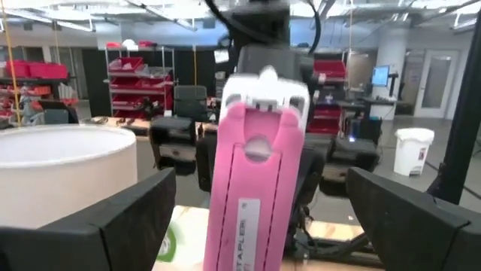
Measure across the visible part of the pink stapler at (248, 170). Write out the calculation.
True size ≈ 3.5 cm
Edge pixels: (215, 165), (296, 177)
Size in pixels = √((296 - 215)² + (177 - 165)²) = 82 px
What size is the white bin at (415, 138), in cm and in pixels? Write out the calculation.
True size ≈ 66.2 cm
Edge pixels: (413, 174), (415, 127)
Size in pixels = √((415 - 413)² + (174 - 127)²) = 47 px
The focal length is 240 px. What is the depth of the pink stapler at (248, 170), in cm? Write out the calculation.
Depth = focal length · true size / size in pixels = 240 · 3.5 / 82 = 10.2 cm
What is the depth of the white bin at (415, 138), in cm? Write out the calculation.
Depth = focal length · true size / size in pixels = 240 · 66.2 / 47 = 338.0 cm
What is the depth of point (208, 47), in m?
5.184
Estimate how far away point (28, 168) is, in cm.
18.3
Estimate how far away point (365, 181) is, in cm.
9.4
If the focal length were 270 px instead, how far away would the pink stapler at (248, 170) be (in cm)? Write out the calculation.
Depth = focal length · true size / size in pixels = 270 · 3.5 / 82 = 11.5 cm
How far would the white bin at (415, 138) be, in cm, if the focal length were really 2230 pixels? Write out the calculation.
Depth = focal length · true size / size in pixels = 2230 · 66.2 / 47 = 3141.0 cm
